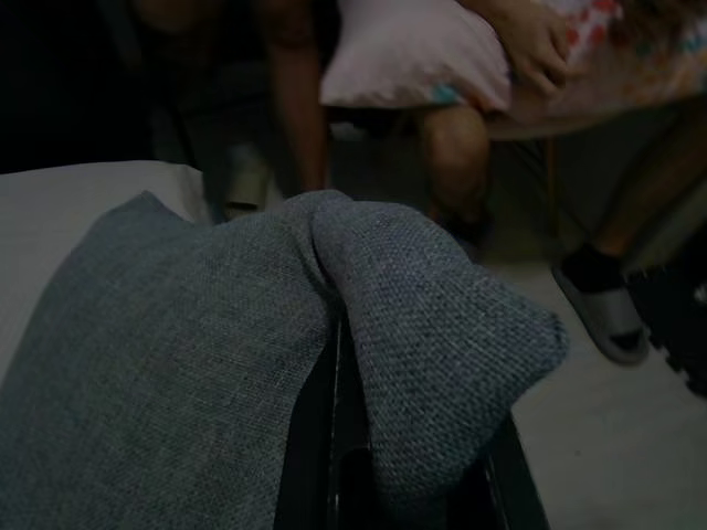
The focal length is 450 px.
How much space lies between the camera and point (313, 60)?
89.1 cm

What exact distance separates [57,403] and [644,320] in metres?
1.097

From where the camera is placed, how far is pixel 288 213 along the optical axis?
0.422 ft

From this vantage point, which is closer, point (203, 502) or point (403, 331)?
point (403, 331)

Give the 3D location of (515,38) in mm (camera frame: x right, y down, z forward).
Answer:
(216, -298, 604)

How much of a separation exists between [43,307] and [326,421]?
0.468 ft

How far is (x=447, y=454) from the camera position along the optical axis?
0.196 feet

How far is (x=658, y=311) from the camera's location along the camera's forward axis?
38.18 inches

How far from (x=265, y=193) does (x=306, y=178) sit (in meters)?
0.213

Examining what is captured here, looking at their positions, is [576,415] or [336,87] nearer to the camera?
[336,87]

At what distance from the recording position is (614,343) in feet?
2.991

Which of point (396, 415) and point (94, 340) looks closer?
point (396, 415)

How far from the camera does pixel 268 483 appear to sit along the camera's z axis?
0.087 meters

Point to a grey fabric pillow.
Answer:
(420, 321)

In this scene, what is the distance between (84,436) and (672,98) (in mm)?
792

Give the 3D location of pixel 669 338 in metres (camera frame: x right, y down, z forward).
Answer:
(0.661, 0.165, 0.936)

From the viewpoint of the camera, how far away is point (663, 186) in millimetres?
816

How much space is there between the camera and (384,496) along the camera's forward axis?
0.210 feet
